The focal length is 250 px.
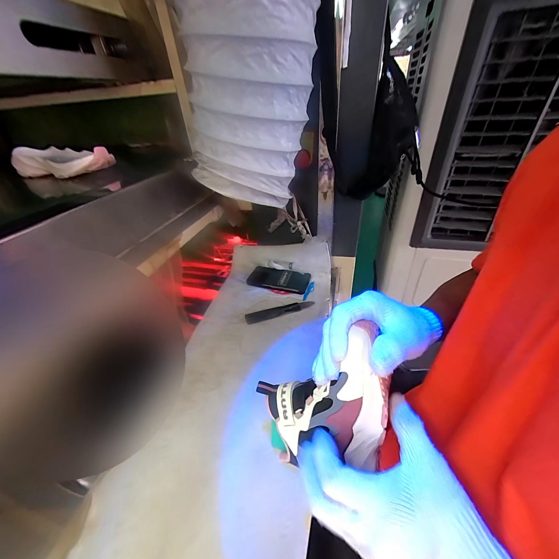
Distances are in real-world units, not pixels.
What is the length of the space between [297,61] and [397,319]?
397 millimetres

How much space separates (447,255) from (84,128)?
105.2cm

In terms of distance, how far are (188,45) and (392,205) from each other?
0.739 metres

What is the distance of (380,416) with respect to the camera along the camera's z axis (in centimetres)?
25.1

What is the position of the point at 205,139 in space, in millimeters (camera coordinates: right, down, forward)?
(-126, -240, 430)

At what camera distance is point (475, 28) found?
481 millimetres

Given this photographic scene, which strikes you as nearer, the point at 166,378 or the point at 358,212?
the point at 166,378

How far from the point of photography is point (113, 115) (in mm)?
568

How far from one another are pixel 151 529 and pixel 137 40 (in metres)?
0.721

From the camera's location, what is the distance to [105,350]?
16.69 inches

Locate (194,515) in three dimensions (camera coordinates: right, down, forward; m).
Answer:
(-0.108, 0.300, 0.318)

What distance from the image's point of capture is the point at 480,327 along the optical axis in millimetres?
247

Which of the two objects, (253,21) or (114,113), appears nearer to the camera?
(253,21)

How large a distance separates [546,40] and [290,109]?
537mm

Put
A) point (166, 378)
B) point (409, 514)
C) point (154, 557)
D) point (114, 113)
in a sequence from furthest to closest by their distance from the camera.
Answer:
point (114, 113)
point (166, 378)
point (154, 557)
point (409, 514)

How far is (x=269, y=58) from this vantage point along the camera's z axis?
0.349 meters

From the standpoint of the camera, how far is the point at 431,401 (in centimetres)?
29.1

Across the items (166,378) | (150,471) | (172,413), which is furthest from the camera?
(166,378)

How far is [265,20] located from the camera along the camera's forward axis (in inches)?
12.56

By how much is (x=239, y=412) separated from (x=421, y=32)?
3.320ft

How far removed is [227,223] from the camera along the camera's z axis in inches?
27.45

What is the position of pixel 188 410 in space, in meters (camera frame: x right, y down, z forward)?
(-0.155, 0.223, 0.426)

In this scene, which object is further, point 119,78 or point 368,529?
point 119,78
